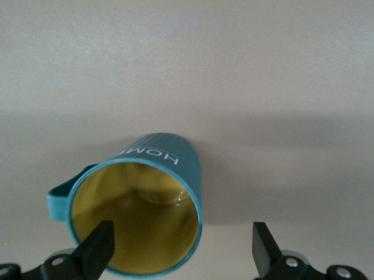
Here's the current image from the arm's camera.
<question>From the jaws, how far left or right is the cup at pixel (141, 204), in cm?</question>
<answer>4.9 centimetres to the left</answer>
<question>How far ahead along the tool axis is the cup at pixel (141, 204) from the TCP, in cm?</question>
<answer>7.5 centimetres</answer>
